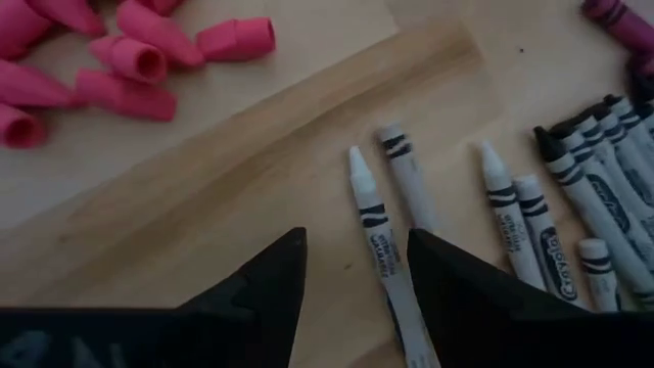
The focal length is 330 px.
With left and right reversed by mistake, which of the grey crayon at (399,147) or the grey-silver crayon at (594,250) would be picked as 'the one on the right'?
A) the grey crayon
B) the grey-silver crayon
A
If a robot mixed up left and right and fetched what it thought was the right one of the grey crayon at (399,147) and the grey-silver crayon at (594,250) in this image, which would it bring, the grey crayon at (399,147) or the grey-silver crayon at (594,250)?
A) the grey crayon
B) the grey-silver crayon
A
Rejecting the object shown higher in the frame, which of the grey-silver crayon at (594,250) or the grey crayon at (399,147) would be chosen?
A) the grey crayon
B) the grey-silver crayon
B
